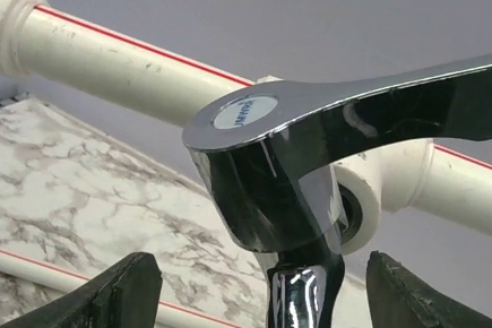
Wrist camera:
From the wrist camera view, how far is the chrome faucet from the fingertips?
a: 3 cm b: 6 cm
b
